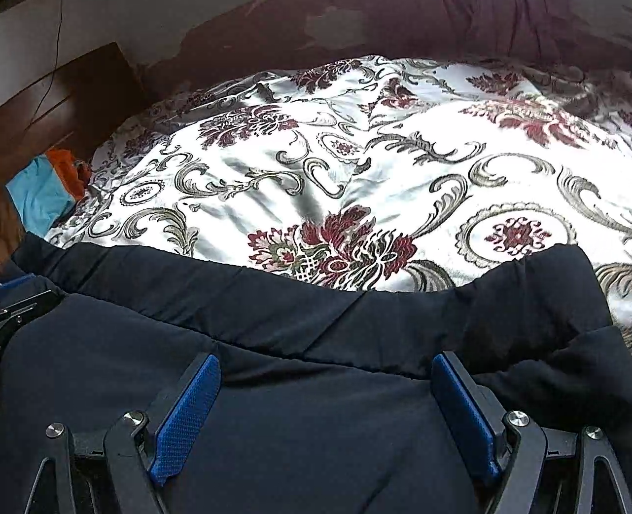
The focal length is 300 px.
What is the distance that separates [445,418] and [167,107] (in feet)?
4.072

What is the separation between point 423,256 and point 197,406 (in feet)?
0.555

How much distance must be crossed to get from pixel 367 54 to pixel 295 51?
0.260 meters

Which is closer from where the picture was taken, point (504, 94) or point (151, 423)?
point (151, 423)

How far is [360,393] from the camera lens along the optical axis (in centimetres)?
10.5

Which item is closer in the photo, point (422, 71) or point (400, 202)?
point (400, 202)

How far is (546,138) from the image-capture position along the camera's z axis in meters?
0.201

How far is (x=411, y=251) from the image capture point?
0.212m

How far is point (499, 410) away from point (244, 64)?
50.05 inches

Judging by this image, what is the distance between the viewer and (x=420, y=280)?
0.626 ft

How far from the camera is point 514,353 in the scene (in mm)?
97

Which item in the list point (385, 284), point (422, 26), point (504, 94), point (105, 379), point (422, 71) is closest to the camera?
point (105, 379)

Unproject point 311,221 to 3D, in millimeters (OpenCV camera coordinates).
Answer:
(-5, -39, 337)

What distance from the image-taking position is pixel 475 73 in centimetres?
54.6

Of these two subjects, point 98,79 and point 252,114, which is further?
point 98,79

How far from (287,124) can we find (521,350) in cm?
41.3

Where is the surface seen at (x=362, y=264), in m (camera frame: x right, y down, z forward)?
(0.038, 0.006, 0.249)

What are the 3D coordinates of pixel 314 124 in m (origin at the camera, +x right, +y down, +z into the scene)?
(-0.003, -0.198, 0.424)

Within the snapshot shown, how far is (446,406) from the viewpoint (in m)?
0.087

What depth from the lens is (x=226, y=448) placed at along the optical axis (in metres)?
0.087

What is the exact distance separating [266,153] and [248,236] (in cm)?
12.9

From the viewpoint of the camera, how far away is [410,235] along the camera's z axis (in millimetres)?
223

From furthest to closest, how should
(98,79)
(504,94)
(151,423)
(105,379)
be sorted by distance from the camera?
(98,79)
(504,94)
(105,379)
(151,423)
